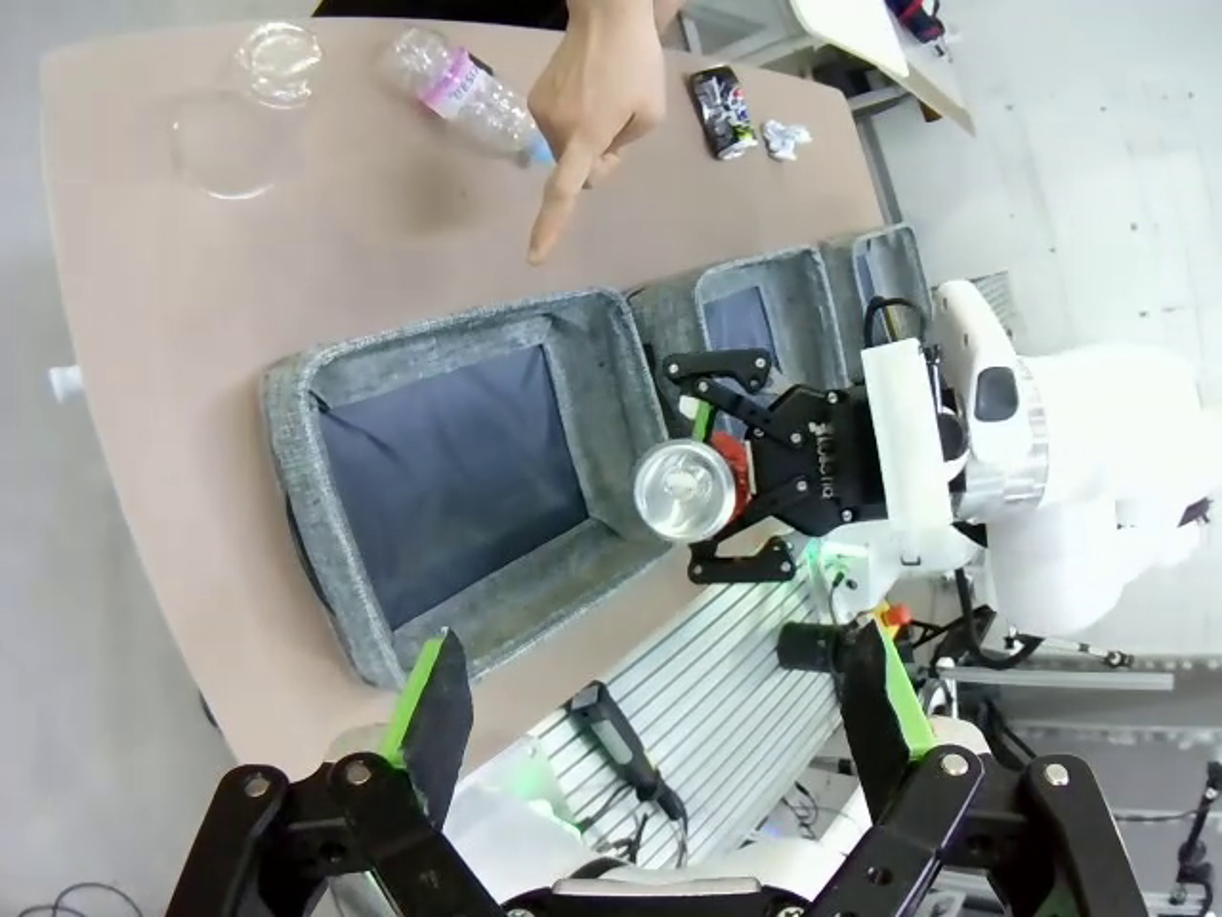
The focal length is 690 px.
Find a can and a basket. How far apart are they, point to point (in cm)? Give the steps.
Can: at (682, 490), depth: about 32.9 cm
Basket: at (296, 409), depth: about 34.2 cm
Difference across the image: about 20.7 cm
Depth difference = 34.2 - 32.9 = 1.3 cm
Straight-line distance = sqrt(difference across the image^2 + depth difference^2) = sqrt(20.7^2 + 1.3^2) = 20.7 cm
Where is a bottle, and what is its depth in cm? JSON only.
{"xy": [461, 86], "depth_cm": 46.7}
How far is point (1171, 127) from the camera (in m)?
2.306
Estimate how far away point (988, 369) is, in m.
0.277
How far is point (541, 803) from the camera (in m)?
0.697
